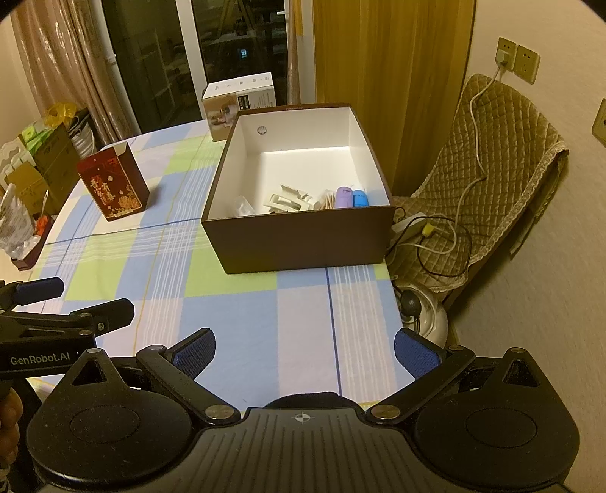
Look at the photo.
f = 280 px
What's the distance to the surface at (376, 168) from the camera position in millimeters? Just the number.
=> 409
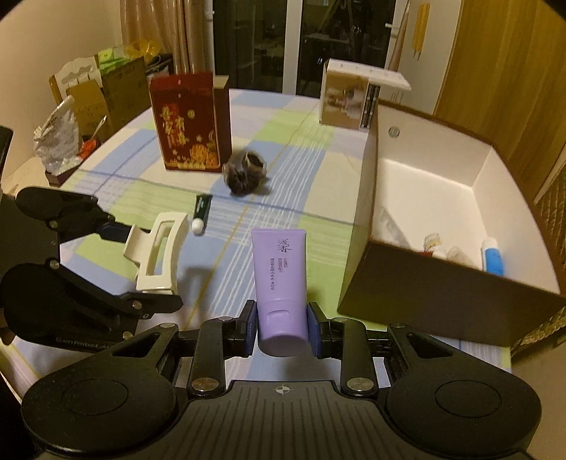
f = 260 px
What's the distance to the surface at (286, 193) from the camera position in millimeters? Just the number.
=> 387
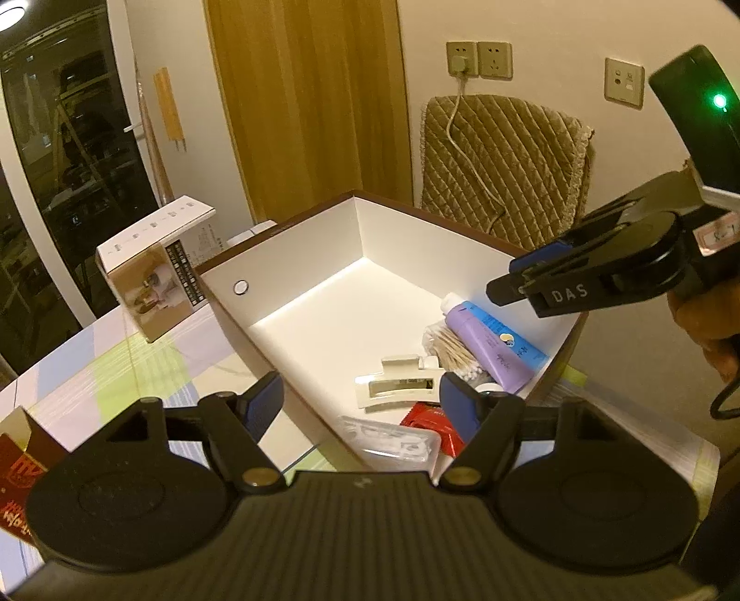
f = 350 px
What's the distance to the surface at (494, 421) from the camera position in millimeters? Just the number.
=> 81
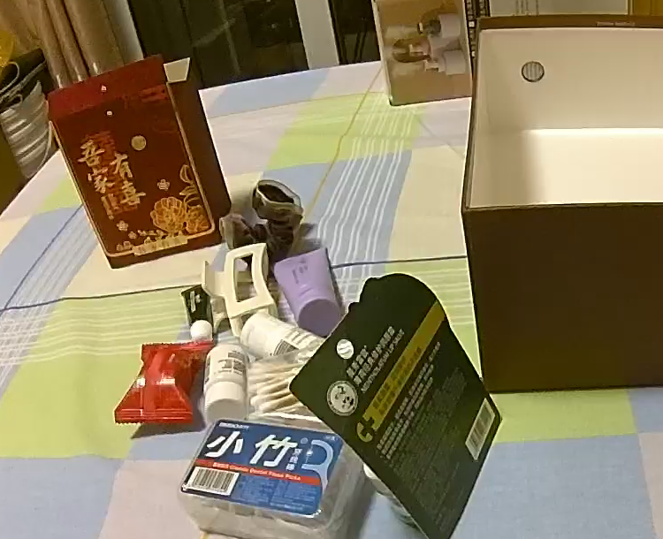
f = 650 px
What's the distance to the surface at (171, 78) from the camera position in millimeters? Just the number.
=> 491
